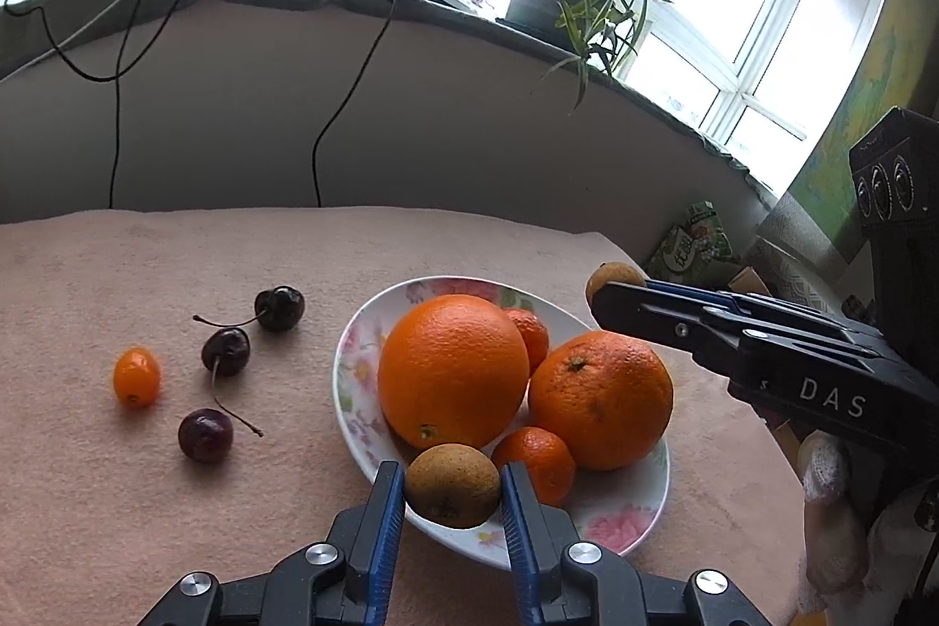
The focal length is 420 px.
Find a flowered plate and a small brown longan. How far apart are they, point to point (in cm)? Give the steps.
Flowered plate: at (351, 348), depth ~ 18.8 cm
Small brown longan: at (453, 484), depth ~ 11.0 cm
Difference across the image ~ 6.1 cm
Depth difference = 18.8 - 11.0 = 7.8 cm
Total distance = sqrt(difference across the image**2 + depth difference**2) = sqrt(6.1**2 + 7.8**2) = 9.9 cm
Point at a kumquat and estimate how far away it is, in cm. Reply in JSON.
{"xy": [136, 377], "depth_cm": 15.0}
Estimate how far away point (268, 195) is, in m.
0.41
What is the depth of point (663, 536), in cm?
20.4
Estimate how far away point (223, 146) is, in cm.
34.7
